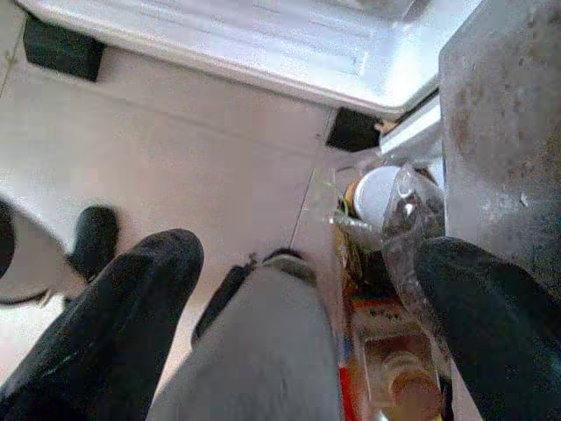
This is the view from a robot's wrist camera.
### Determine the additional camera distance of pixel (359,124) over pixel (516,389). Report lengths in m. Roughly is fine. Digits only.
0.53

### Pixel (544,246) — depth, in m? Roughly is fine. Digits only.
0.09

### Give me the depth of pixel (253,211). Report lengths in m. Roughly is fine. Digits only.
0.63

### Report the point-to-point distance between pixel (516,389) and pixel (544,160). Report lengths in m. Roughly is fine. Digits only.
0.06

